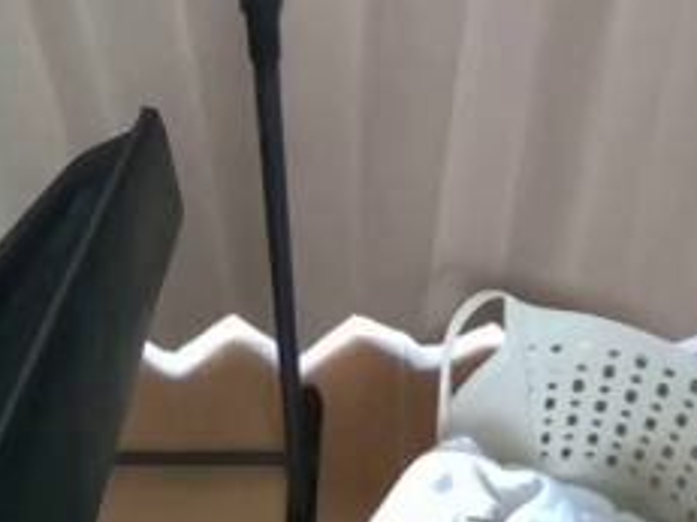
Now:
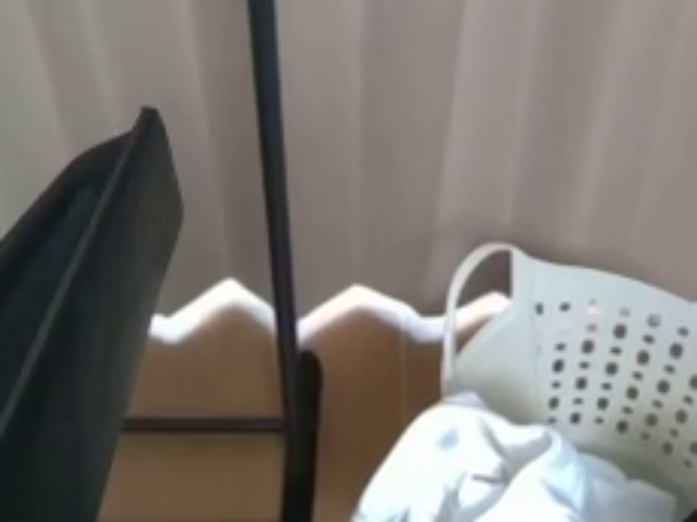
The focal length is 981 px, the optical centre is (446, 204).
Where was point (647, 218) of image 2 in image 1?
[637, 258]
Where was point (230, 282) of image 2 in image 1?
[233, 318]
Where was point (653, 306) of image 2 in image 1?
[640, 347]
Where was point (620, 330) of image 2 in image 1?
[608, 370]
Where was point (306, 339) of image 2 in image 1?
[307, 373]
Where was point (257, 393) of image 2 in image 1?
[260, 427]
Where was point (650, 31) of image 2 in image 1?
[637, 85]
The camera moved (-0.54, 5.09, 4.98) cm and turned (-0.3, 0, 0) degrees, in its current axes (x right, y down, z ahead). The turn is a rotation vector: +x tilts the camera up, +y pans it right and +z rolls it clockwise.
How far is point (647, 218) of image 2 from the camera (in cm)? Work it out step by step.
Same point in image 1: (637, 258)
Lens distortion: small
With the camera's turn undone = (637, 258) rotated by (0.3, 0, 0) degrees = (637, 253)
Disparity in y = 253 - 218 = 35 px
Pixels from centre = 253 - 204 = 49 px
Depth = (focal length * move down - pixels from centre * move ahead) / disparity = (981 * 5.09 - 49 * 4.98) / 35 = (4993.29 - 244.02) / 35 = 4749.27 / 35 = 135.7 cm
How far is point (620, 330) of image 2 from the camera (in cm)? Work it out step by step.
Same point in image 1: (608, 370)
Lens distortion: small
With the camera's turn undone = (608, 370) rotated by (0.3, 0, 0) degrees = (608, 365)
Disparity in y = 365 - 330 = 35 px
Pixels from centre = 365 - 204 = 161 px
Depth = (focal length * move down - pixels from centre * move ahead) / disparity = (981 * 5.09 - 161 * 4.98) / 35 = (4993.29 - 801.78) / 35 = 4191.51 / 35 = 119.8 cm
